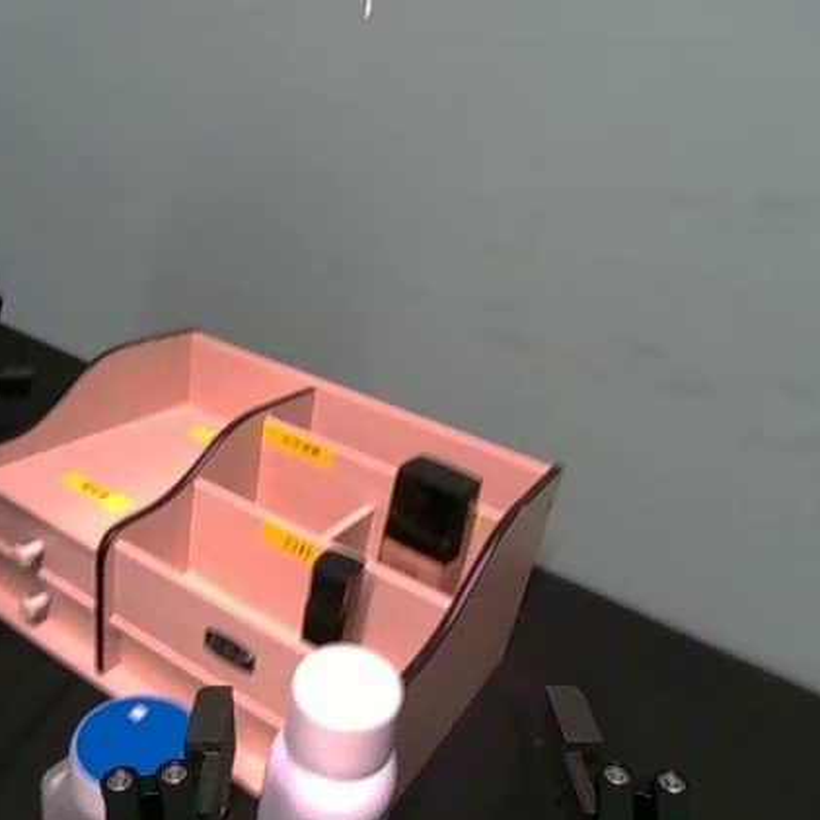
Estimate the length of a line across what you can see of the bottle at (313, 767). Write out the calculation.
Actual span ≈ 4.1 cm
Edge pixels: (269, 759), (394, 782)
Apparent span = √((394 − 269)² + (782 − 759)²) = 127 px
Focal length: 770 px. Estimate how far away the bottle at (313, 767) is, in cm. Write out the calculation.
Depth = focal length × actual span ÷ apparent span = 770 × 4.1 ÷ 127 = 24.9 cm
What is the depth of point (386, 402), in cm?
64.1
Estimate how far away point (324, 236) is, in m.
0.625
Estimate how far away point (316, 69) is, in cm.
58.3
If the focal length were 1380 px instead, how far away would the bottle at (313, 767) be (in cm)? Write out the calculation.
Depth = focal length × actual span ÷ apparent span = 1380 × 4.1 ÷ 127 = 44.6 cm
